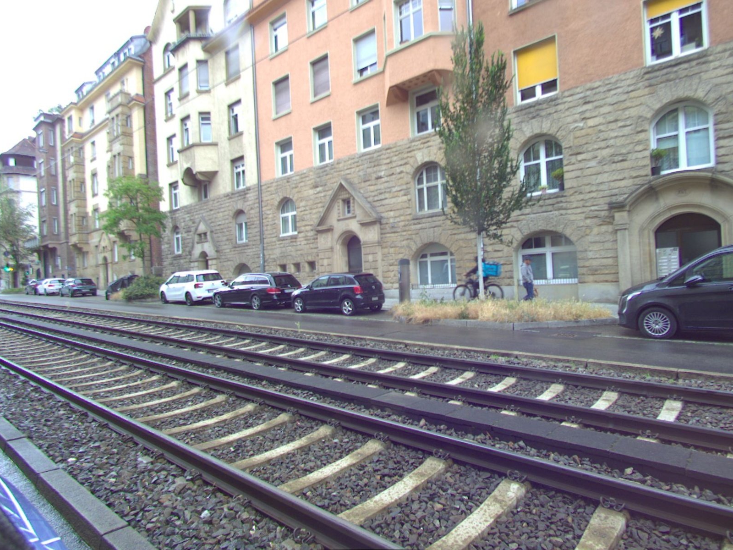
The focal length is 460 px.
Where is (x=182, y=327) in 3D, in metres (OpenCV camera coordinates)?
(-5.34, 1.49, 13.36)

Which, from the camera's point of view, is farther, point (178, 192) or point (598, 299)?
point (178, 192)

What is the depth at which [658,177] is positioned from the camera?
42.2ft

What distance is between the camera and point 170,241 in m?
34.1

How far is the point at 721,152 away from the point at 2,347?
1924 centimetres

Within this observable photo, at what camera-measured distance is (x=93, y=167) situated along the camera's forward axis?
4437 centimetres

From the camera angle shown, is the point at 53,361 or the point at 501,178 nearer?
the point at 53,361

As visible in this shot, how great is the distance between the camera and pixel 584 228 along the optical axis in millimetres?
14644

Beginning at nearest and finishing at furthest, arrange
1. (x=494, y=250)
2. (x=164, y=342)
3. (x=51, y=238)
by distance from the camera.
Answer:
(x=164, y=342) < (x=494, y=250) < (x=51, y=238)

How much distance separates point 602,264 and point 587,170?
2.97 meters

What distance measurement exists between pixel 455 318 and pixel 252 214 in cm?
1766

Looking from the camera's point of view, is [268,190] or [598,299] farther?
[268,190]

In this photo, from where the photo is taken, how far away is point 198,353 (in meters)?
9.32

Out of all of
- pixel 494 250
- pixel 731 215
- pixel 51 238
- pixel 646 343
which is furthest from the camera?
pixel 51 238

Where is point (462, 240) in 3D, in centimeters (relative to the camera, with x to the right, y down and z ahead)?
(375, -129, 1766)

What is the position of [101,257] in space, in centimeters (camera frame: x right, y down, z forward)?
(-2471, -159, 4326)

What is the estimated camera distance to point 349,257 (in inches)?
891

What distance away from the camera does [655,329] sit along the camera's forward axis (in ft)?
30.5

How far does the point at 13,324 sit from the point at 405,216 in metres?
15.1

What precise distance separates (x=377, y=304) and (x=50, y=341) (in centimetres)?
932

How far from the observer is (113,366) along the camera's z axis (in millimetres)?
8533

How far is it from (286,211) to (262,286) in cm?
813

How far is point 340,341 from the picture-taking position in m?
9.74
